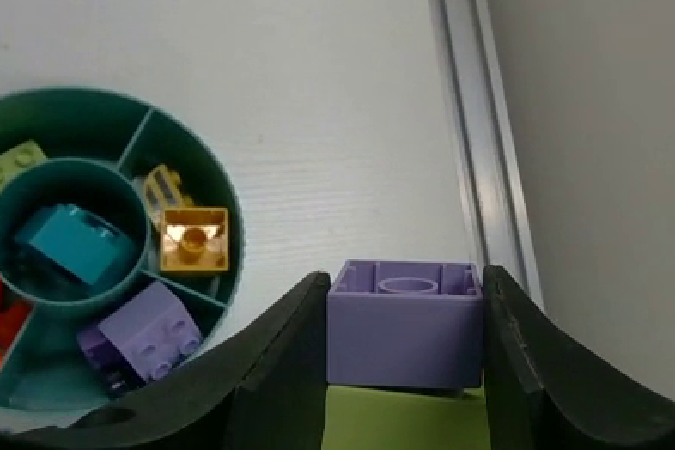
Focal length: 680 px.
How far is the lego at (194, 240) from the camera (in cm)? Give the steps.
Actual size: about 3.1 cm
Opposite edges: (194, 208), (194, 272)
Size in pixels = 272 - 208 = 64 px
Distance = focal length * actual size / size in pixels = 680 * 3.1 / 64 = 32.9 cm
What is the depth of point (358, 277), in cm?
15.4
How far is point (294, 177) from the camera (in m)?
0.45
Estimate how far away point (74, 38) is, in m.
0.41
